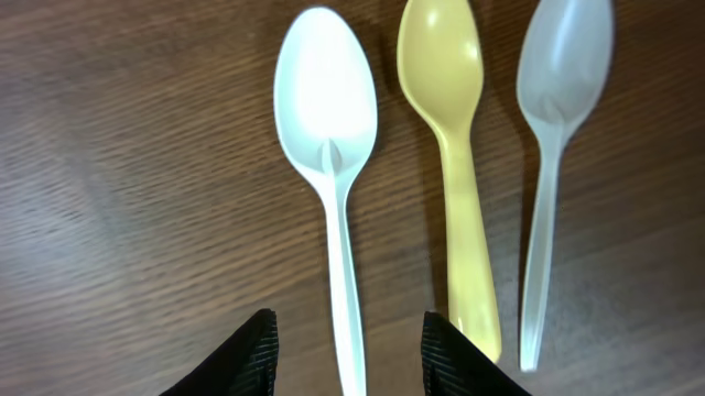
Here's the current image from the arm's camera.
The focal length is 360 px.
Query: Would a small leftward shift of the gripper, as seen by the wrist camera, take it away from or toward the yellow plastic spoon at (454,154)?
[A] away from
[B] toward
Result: A
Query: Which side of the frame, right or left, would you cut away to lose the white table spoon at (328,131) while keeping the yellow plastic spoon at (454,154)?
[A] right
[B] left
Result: B
